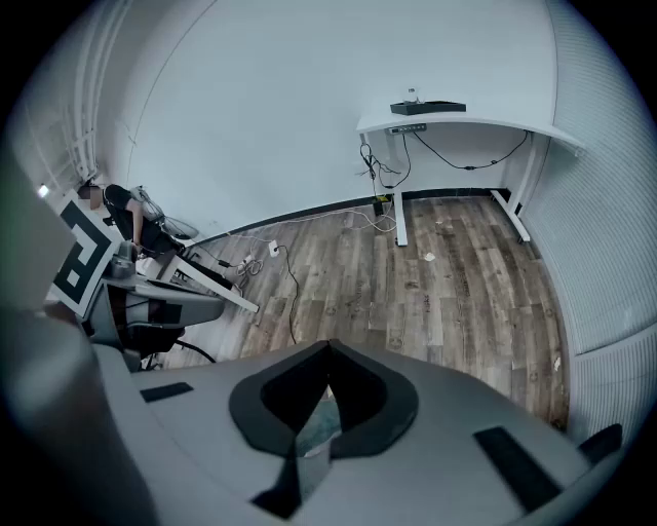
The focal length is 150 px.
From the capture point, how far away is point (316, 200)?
58.59 inches

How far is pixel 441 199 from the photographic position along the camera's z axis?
3.678ft

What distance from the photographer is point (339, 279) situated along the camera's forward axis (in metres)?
1.046

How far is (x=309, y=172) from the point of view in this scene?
1240 millimetres

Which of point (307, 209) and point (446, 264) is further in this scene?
point (307, 209)

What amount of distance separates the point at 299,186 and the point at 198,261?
2346mm

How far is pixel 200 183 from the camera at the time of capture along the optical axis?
4.826ft

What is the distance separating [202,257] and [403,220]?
3060 mm

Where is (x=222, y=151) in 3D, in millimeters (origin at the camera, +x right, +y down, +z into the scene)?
(-1045, -1086, 1136)

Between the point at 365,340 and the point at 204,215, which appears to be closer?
the point at 365,340

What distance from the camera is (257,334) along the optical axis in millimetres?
1025

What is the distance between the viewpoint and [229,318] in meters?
1.213

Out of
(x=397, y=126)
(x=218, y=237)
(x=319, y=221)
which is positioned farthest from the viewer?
(x=218, y=237)

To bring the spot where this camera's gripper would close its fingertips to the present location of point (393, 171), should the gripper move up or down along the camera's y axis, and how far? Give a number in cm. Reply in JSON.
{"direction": "up", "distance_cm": 58.6}

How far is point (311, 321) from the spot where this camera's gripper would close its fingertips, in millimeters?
901

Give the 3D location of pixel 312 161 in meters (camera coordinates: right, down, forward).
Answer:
(-0.144, -0.847, 1.159)

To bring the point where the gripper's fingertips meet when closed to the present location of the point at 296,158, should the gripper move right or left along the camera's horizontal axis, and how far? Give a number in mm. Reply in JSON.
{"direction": "left", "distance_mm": 278}

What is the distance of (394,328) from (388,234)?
0.675 metres

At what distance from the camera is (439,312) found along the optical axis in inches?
27.68

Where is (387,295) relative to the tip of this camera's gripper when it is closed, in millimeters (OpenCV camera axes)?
(344, 134, 761)

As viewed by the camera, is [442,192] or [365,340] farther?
[442,192]

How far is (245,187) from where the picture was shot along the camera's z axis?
147.2cm

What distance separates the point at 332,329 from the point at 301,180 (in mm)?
1267

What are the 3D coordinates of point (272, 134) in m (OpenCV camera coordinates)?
(-0.458, -1.034, 0.991)

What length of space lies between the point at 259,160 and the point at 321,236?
925 mm

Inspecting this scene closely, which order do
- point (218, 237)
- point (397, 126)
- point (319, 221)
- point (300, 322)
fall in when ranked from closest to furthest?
point (397, 126) → point (300, 322) → point (319, 221) → point (218, 237)

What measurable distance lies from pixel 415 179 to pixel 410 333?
3.782 ft
